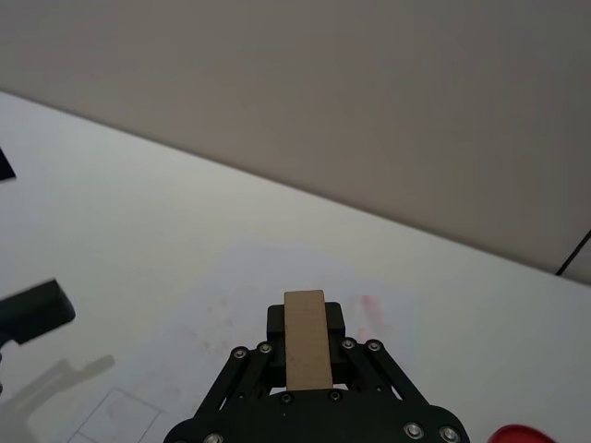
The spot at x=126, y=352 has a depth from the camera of 28.3 cm.
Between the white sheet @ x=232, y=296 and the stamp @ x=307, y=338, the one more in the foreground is the stamp.
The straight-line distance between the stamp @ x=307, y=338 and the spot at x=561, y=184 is 33.3 cm.
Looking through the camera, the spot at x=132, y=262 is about 35.3 cm away.
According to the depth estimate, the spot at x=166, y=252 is 36.8 cm from the camera.
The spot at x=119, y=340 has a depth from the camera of 29.0 cm.
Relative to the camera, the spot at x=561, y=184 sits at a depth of 34.9 cm.
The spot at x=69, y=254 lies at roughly 35.3 cm from the camera.
